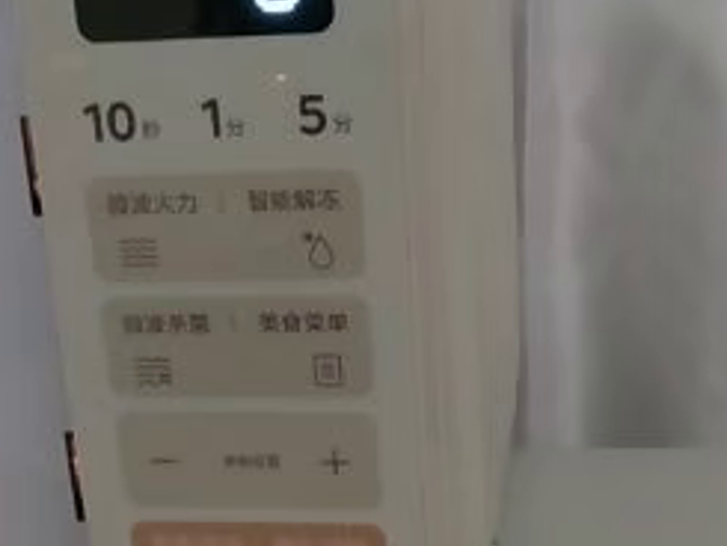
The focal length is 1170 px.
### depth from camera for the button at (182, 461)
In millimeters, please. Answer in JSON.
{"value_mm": 256}

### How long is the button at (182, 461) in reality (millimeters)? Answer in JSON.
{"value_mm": 56}

